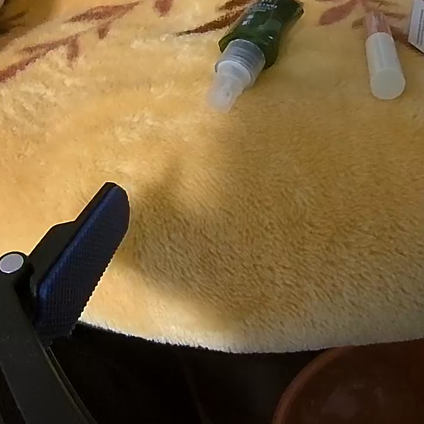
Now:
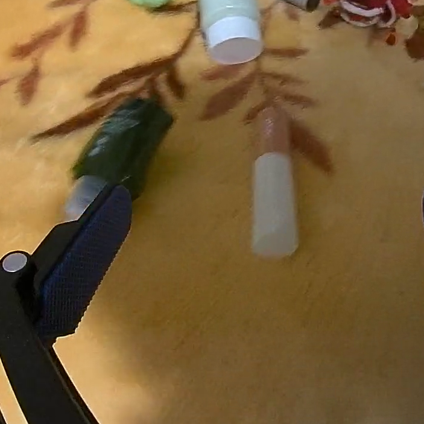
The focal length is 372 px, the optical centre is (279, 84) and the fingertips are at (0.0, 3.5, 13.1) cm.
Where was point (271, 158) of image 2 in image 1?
[380, 36]
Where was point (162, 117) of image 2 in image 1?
[294, 9]
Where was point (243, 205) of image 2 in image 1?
[358, 72]
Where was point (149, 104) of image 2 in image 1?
out of view
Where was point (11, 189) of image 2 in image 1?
[160, 63]
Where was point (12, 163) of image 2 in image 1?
[159, 48]
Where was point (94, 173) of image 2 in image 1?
[245, 37]
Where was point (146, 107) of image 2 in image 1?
[282, 0]
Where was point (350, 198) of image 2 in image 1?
out of view
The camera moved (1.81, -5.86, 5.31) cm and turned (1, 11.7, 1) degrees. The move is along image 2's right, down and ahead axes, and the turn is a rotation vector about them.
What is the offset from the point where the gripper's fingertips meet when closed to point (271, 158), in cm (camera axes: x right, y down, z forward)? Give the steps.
Match in image 1: (380, 36)
Lens distortion: small
With the camera's turn undone = (380, 36) rotated by (-1, -11.7, -1) degrees = (301, 43)
Parallax in y = 43 - 158 = -115 px
Pixels from centre = 43 - 84 = -41 px
Depth = (focal length * move down - pixels from centre * move ahead) / parallax = (372 * (-5.86) - (-41) * 5.31) / (-115) = (-2179.92 - (-217.71)) / (-115) = -1962.21 / (-115) = 17.1 cm
Right of the camera = (x - centre x) * depth / focal length = (271 - 279) * 17.1 / 372 = -0.4 cm
Down from the camera = (y - centre y) * depth / focal length = (158 - 84) * 17.1 / 372 = 3.4 cm
Offset = (right, down, depth) - fingertips = (-0.4, 3.4, 17.1) - (0.0, 3.5, 13.1) = (-0.4, -0.1, 4.0) cm
Between the fingers? no
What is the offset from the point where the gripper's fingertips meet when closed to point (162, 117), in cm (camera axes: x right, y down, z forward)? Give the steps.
Match in image 1: (294, 9)
Lens distortion: small
With the camera's turn undone = (294, 9) rotated by (-1, -11.7, -1) degrees = (216, 15)
Parallax in y = 15 - 117 = -102 px
Pixels from centre = 15 - 84 = -69 px
Depth = (focal length * move down - pixels from centre * move ahead) / parallax = (372 * (-5.86) - (-69) * 5.31) / (-102) = (-2179.92 - (-366.39)) / (-102) = -1813.53 / (-102) = 17.8 cm
Right of the camera ~ -5.8 cm
Down from the camera ~ 1.6 cm
Offset = (right, down, depth) - fingertips = (-5.8, 1.6, 17.8) - (0.0, 3.5, 13.1) = (-5.8, -1.9, 4.7) cm
Between the fingers? no
